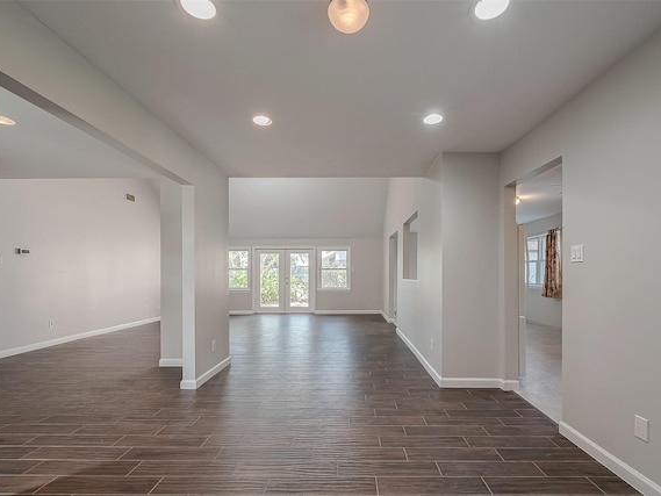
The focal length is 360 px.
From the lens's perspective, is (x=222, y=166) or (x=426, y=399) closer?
(x=426, y=399)

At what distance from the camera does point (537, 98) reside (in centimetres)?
251

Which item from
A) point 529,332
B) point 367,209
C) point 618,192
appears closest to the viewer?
point 618,192

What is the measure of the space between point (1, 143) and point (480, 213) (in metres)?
4.80

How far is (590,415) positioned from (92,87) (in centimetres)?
373

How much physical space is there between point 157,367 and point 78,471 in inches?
95.9

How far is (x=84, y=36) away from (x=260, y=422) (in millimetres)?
2789

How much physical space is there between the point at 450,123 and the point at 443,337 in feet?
6.94

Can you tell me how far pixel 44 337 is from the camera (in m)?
5.72

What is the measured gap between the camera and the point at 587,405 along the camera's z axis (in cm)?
240

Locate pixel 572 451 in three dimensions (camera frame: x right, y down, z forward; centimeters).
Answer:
(163, 137, 242)

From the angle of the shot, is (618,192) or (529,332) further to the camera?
(529,332)

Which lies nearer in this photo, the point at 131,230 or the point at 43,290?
the point at 43,290

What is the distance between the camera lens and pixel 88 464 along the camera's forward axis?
7.47 ft

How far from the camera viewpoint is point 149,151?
2.77m

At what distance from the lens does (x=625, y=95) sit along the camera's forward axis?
208 cm

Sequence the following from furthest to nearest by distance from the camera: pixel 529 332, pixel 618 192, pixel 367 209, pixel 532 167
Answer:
pixel 367 209 > pixel 529 332 > pixel 532 167 > pixel 618 192

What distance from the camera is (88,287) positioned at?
6.70 m

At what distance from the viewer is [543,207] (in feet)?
23.9

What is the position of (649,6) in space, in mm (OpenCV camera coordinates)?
(1458, -1103, 1644)

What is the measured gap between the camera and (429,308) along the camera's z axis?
4.30 metres

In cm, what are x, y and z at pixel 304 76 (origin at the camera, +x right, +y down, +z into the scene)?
(-16, -106, 219)

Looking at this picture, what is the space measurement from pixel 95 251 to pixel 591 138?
7.78 metres
